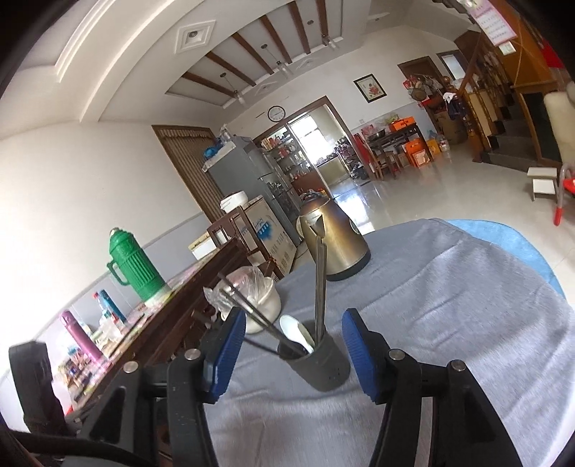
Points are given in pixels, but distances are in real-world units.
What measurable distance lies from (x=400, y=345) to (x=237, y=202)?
2.417m

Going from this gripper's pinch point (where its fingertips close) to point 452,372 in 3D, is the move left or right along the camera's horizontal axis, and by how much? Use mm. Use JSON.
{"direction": "right", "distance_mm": 62}

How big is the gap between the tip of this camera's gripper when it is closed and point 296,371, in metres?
0.220

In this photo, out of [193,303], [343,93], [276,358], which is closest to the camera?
[276,358]

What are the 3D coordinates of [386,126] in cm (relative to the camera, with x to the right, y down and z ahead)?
(185.4, -247.5, 354.3)

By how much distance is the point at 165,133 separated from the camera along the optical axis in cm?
248.1

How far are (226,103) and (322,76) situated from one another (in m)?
2.007

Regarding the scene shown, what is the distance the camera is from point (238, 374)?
1.505ft

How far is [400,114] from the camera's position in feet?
11.242

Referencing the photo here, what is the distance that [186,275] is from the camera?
2.911 feet

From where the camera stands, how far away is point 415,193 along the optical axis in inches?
94.47

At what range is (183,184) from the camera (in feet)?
8.250

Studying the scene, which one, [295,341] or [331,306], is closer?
[295,341]

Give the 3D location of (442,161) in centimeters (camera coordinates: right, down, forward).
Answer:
(250.9, -152.4, 281.6)

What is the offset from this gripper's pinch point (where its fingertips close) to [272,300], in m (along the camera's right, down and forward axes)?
(-0.051, 0.092, 0.455)

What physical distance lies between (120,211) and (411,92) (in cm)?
517.4

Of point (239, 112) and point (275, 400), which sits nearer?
point (275, 400)

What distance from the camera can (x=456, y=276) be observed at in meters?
0.335

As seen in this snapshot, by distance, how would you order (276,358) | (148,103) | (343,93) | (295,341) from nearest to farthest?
(295,341) → (276,358) → (148,103) → (343,93)

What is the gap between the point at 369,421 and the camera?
220 mm

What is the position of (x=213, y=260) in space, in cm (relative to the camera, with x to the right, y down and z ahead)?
(-32.6, 3.3, 88.3)

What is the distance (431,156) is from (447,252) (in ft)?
13.104

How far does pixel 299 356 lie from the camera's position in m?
0.301

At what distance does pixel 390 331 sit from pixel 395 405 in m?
0.335

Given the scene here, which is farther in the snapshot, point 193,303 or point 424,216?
point 424,216

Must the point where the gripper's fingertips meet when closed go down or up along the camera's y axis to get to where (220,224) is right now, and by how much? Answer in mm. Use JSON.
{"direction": "up", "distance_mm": 271}

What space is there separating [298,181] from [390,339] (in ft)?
14.858
